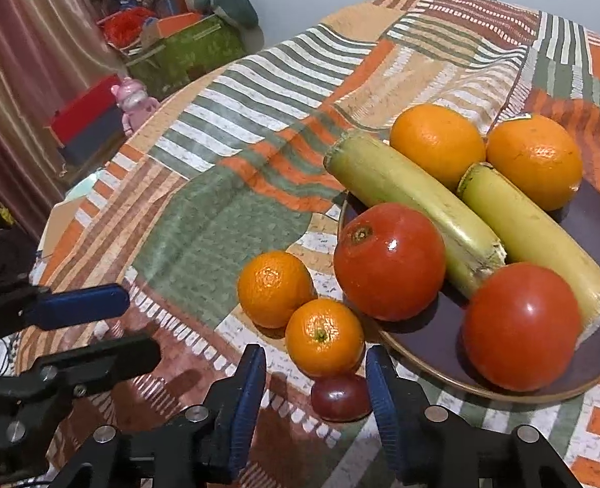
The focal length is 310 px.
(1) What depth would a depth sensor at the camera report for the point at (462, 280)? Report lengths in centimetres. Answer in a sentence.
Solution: From the lens, the point at (462, 280) is about 12.6 cm away.
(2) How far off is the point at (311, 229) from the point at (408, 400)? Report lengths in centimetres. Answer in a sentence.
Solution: The point at (408, 400) and the point at (311, 229) are 13.1 cm apart.
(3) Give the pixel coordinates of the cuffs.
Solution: I don't see any cuffs in this image.
